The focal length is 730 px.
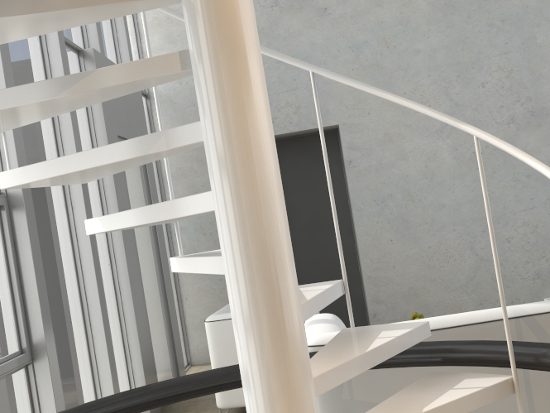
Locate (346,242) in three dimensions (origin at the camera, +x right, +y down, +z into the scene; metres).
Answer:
(0.73, 0.37, 7.45)

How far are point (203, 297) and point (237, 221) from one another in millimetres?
5314

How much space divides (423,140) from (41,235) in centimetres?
415

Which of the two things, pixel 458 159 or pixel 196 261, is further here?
pixel 458 159

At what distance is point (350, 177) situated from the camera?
7.10 metres

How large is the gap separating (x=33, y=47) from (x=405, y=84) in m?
3.83

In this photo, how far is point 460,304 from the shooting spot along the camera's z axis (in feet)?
23.1

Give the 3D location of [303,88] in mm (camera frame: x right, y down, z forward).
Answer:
(273, -1149, 7137)

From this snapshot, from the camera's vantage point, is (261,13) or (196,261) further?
(261,13)

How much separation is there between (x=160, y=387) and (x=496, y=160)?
493 cm

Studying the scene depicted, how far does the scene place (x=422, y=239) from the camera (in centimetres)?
706

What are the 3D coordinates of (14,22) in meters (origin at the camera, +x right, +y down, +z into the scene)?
(-0.72, -0.51, 2.04)

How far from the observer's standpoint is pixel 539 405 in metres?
3.32

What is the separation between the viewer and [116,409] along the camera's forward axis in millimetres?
2853

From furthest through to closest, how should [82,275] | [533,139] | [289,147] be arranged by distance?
[289,147]
[533,139]
[82,275]

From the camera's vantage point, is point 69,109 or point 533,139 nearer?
point 69,109

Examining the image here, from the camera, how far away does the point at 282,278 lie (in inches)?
78.2

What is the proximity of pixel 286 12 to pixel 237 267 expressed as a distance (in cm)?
556

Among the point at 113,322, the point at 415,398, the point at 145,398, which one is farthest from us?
the point at 113,322

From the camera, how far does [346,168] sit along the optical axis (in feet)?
23.3

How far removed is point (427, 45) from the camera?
278 inches

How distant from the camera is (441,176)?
7.05m

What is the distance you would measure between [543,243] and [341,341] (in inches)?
191
